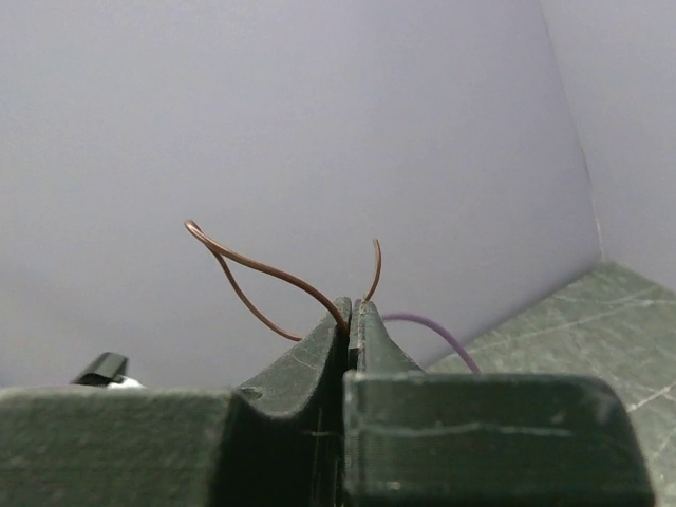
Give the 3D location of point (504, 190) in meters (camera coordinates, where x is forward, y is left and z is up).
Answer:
(0.780, -0.292, 0.110)

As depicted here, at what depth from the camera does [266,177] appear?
69.7cm

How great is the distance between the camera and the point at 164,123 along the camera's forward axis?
2.120ft

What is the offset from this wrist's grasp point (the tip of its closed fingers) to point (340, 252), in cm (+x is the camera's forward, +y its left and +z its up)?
(61.0, 0.0, 1.9)

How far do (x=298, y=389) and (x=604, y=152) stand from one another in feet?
2.657

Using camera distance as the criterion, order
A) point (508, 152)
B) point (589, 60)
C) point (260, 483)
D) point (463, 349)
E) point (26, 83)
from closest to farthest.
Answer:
point (260, 483), point (26, 83), point (589, 60), point (508, 152), point (463, 349)

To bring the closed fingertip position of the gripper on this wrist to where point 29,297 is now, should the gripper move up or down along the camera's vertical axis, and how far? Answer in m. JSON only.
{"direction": "down", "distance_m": 0.045}

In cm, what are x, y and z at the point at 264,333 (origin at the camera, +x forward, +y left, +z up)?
(78.3, 12.2, -13.4)

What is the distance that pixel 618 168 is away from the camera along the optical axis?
71.1cm

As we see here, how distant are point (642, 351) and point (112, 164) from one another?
81.1 cm

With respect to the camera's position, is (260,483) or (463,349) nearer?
(260,483)

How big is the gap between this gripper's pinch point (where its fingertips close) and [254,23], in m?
0.589

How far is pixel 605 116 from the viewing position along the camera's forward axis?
67.8 cm

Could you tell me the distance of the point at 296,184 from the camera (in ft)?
2.324

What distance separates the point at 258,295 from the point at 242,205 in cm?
15.0

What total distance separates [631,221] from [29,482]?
882 millimetres

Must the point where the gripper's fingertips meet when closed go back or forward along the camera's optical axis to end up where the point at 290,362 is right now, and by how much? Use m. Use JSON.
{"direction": "back", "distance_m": 0.058}

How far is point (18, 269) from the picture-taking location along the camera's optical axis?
0.676 meters

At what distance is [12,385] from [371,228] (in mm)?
600

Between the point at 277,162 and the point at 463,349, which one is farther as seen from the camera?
the point at 463,349

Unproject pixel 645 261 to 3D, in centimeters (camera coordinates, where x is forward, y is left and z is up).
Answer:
(75.0, -53.4, -1.4)

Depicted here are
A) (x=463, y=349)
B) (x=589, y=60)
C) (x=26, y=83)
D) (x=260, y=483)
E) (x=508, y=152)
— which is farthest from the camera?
(x=463, y=349)

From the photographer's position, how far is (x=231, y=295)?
0.749 m

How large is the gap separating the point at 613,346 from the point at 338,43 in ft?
2.029

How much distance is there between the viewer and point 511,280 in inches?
33.25

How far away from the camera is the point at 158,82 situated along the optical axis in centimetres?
62.8

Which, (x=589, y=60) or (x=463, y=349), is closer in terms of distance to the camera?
(x=589, y=60)
